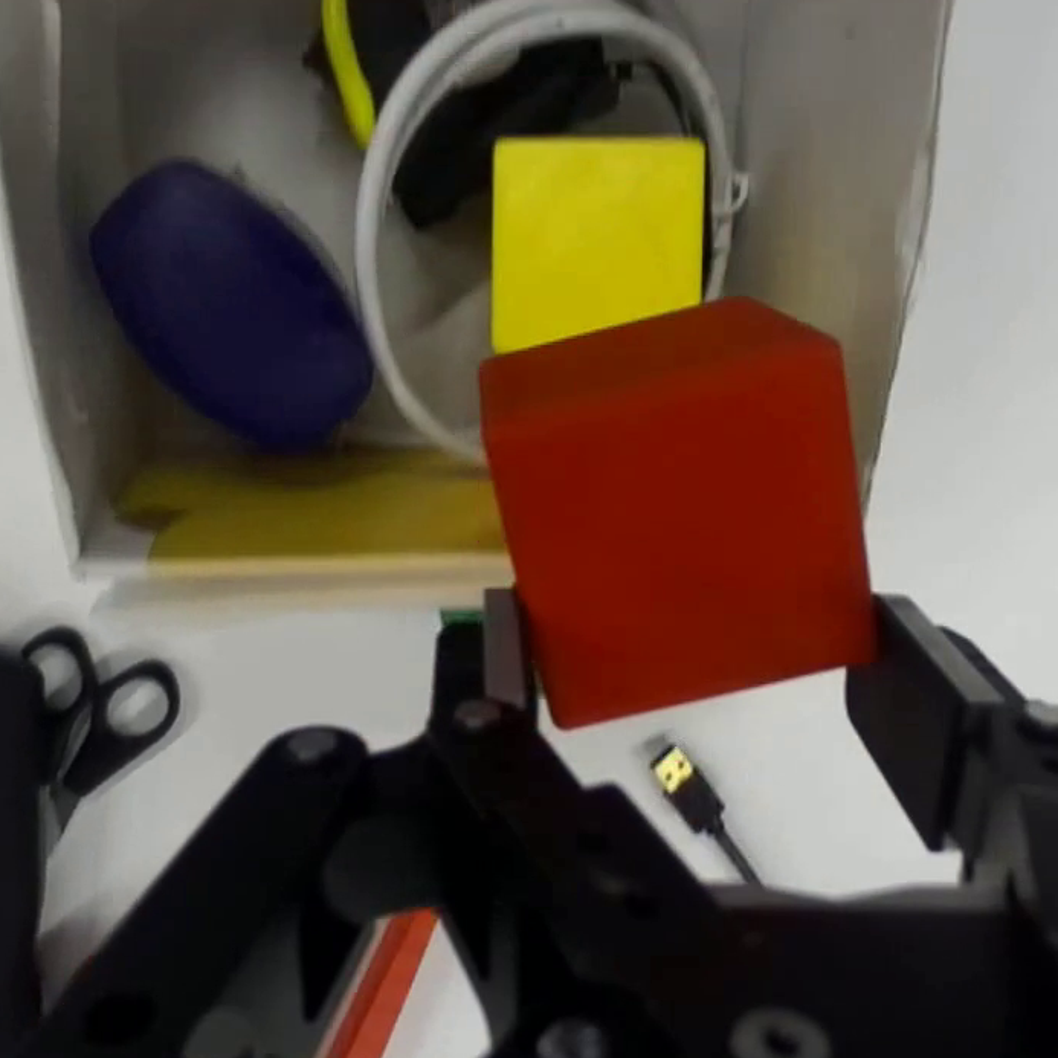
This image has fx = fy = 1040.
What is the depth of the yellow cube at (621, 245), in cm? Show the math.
Actual span ≈ 5.2 cm
Endpoints: (492, 245), (703, 245)
Apparent span = 703 − 492 = 211 px
Distance = focal length × actual span ÷ apparent span = 1040 × 5.2 ÷ 211 = 25.6 cm
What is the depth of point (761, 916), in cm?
8.9
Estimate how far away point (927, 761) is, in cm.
14.0
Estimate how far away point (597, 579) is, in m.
0.154
